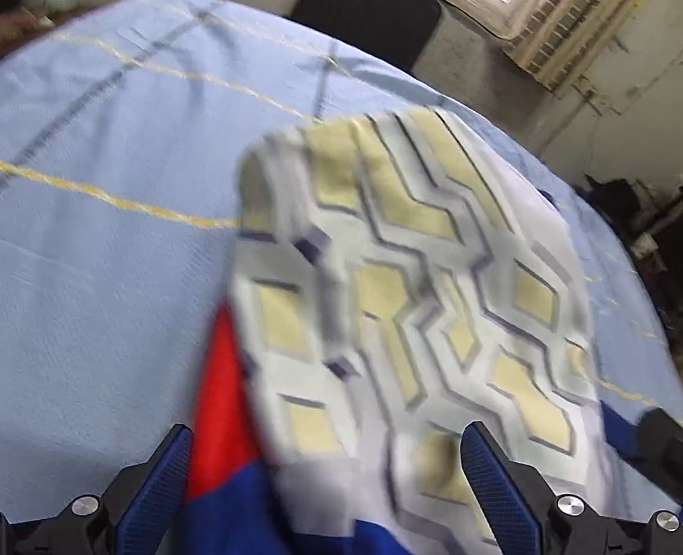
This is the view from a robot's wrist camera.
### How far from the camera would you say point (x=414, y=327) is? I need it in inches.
Around 5.2 in

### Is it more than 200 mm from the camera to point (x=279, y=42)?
Yes

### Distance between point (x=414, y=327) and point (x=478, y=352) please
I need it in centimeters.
Around 2.7 cm

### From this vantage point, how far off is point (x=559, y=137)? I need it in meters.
Around 1.292 m

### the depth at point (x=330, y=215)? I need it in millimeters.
Around 130 mm

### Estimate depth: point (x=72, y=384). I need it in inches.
Around 4.0 in

